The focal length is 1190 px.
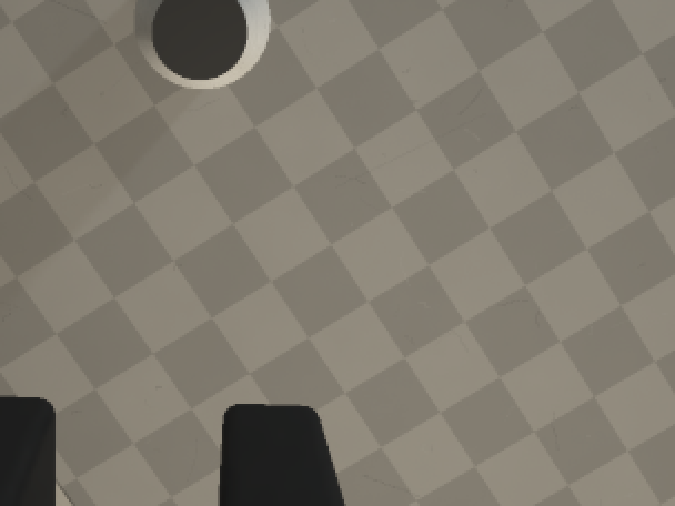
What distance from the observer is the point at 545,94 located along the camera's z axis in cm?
50.8

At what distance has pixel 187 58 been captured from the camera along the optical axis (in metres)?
0.365

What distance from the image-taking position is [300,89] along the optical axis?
1.633 ft

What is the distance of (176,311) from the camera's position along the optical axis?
521mm

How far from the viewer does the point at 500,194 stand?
0.519 meters

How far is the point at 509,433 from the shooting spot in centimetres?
55.1

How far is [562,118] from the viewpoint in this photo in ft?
1.679

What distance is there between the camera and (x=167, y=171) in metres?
0.503
